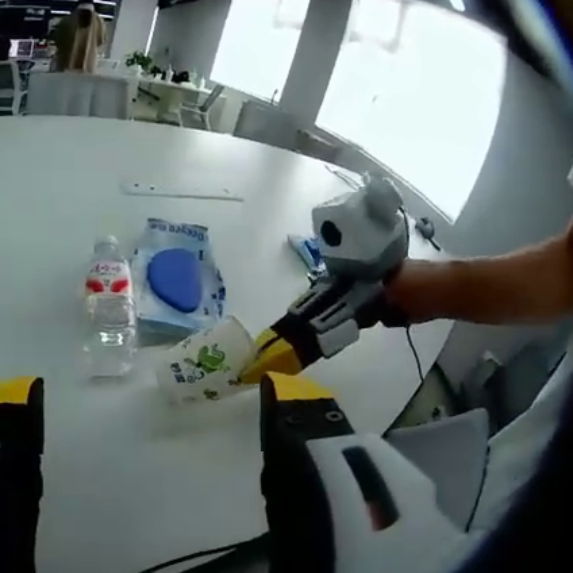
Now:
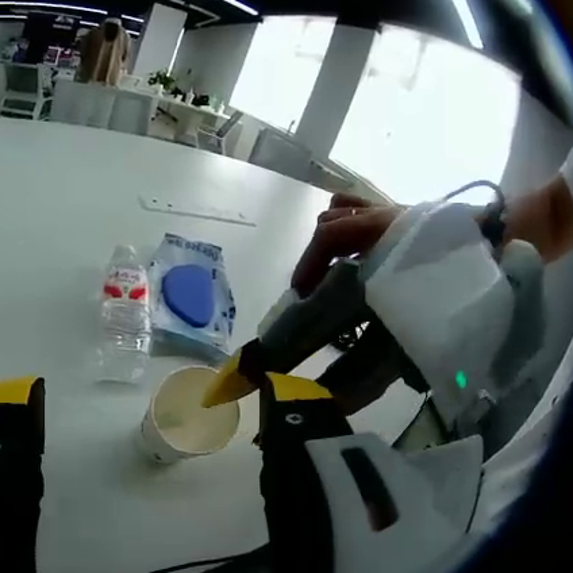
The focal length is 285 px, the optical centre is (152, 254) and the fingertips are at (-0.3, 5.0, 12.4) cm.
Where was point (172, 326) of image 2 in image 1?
[159, 314]
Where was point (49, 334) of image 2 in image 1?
[37, 335]
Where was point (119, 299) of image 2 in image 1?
[102, 293]
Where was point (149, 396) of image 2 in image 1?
[141, 388]
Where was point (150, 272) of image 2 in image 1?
[134, 260]
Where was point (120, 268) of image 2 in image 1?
[101, 261]
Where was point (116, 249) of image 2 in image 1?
[97, 241]
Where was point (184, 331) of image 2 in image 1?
[171, 319]
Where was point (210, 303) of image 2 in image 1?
[197, 286]
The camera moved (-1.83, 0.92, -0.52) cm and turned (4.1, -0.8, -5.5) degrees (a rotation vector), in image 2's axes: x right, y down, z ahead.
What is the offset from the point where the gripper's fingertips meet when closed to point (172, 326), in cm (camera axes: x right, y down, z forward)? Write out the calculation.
Match in image 1: (159, 314)
Lens distortion: small
With the camera's turn undone = (159, 314) rotated by (-4.1, 0.8, 5.5) degrees = (156, 336)
Parallax in x = 156 - 172 = -16 px
Pixels from centre = 156 - 152 = 4 px
Depth = (focal length * move right - pixels from centre * move ahead) / parallax = (285 * (-1.83) - 4 * (-0.52)) / (-16) = (-521.55 - (-2.08)) / (-16) = -519.47 / (-16) = 32.5 cm
Right of the camera: about 2.3 cm
Down from the camera: about 8.4 cm
From the fingertips = (right, down, depth) - fingertips = (2.3, 8.4, 32.5) - (-0.3, 5.0, 12.4) = (2.6, 3.4, 20.1) cm
Between the fingers? no
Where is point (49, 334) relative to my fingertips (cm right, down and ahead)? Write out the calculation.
Match in image 1: (37, 335)
Lens distortion: too large to triangulate
Depth: about 28.1 cm
Right of the camera: about -11.0 cm
Down from the camera: about 8.6 cm
From the fingertips = (right, down, depth) - fingertips = (-11.0, 8.6, 28.1) - (-0.3, 5.0, 12.4) = (-10.7, 3.6, 15.7) cm
Between the fingers? no
